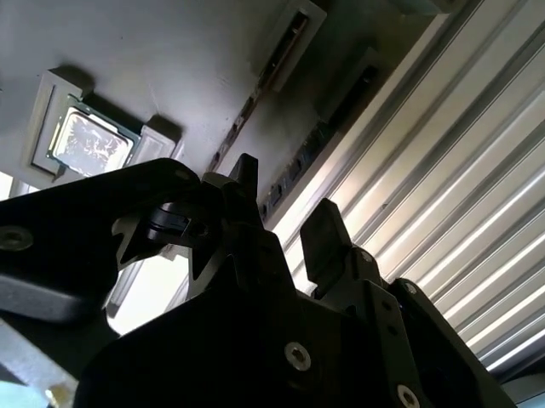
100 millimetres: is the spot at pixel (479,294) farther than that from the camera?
yes
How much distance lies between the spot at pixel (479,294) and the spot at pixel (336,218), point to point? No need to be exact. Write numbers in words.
one hundred seventy millimetres
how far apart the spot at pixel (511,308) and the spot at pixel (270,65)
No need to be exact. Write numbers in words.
two hundred fifty-one millimetres
